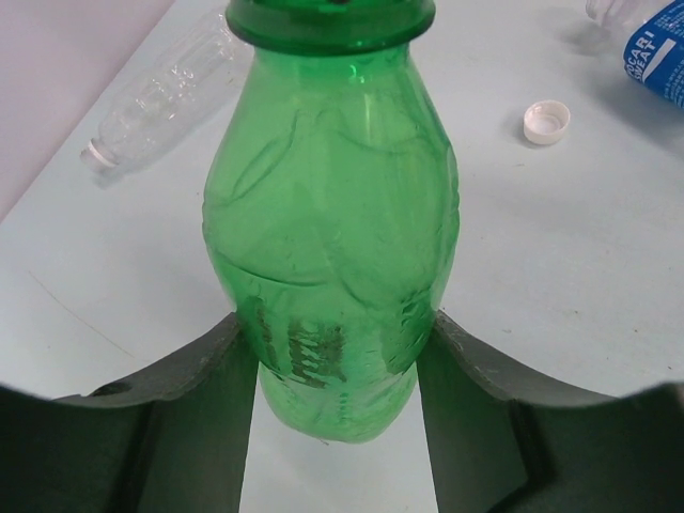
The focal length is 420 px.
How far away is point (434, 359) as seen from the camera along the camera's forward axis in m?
0.116

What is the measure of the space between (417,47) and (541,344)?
0.931 feet

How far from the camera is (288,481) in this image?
0.281 m

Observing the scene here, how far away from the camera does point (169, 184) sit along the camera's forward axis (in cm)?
41.9

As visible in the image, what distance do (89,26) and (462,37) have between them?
41.7cm

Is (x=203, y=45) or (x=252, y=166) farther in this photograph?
(x=203, y=45)

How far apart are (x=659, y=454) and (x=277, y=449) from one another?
28.7 cm

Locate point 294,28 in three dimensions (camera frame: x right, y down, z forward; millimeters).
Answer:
(-9, -39, 69)

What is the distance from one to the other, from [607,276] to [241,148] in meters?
0.266

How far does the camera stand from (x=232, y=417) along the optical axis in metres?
0.105

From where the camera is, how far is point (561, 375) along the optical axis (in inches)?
10.06

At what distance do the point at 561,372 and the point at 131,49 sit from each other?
587 mm

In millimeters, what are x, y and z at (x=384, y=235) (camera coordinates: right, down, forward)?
(8, -5, 85)

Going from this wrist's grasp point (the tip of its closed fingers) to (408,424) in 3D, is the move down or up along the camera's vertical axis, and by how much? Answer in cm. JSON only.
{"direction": "down", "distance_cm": 9.0}

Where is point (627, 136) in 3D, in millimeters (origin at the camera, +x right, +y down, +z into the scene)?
(202, -88, 296)

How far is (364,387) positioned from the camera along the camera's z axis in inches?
4.56

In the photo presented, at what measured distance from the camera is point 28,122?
46.5 cm

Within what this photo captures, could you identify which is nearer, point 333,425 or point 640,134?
point 333,425

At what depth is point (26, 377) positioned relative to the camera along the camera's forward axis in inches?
15.19

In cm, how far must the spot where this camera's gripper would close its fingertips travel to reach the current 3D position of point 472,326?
16.1

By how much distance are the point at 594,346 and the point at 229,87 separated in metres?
0.404

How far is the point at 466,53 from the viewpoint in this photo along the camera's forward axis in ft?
1.199

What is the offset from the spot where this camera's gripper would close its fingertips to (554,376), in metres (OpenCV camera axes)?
(0.131, 0.055, 0.107)

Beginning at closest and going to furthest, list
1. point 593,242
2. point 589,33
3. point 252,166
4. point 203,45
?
point 252,166
point 593,242
point 589,33
point 203,45

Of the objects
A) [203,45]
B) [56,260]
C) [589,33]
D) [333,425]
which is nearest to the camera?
[333,425]

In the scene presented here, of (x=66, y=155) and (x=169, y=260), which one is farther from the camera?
(x=66, y=155)

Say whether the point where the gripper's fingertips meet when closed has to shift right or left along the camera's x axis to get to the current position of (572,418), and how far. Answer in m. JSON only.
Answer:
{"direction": "right", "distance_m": 0.028}
